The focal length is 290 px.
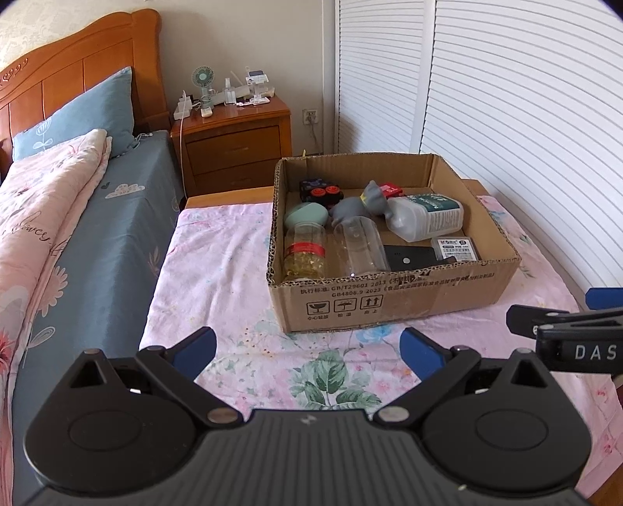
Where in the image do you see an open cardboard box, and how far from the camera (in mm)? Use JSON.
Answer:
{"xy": [389, 300], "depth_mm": 254}

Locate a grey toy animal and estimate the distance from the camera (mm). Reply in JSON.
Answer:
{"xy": [362, 202], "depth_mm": 336}

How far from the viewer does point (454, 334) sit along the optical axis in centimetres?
26.9

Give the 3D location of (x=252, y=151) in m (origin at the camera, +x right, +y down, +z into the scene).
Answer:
(-0.225, -0.438, 1.088)

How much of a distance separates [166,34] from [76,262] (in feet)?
3.646

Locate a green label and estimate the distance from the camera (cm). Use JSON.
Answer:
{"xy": [444, 203], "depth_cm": 31.8}

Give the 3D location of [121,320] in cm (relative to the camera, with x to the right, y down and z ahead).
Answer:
(-33.1, 10.4, 42.8)

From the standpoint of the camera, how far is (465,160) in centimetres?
61.9

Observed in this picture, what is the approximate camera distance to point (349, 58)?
1.076 metres

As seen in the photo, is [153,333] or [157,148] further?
[157,148]

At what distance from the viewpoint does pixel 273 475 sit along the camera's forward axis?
0.042 metres

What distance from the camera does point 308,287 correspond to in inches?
9.12

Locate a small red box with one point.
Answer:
(390, 190)

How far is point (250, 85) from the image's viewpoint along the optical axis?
1093 mm

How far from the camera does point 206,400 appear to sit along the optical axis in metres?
0.065

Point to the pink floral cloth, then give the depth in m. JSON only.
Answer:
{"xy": [218, 248], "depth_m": 0.375}

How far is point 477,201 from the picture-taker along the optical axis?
30.9 centimetres

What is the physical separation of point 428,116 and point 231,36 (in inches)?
38.93

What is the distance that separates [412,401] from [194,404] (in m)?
0.055

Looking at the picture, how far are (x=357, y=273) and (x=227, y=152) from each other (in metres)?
0.972

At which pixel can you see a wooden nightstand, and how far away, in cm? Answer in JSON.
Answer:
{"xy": [234, 143], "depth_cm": 103.7}

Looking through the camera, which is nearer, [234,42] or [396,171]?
[396,171]
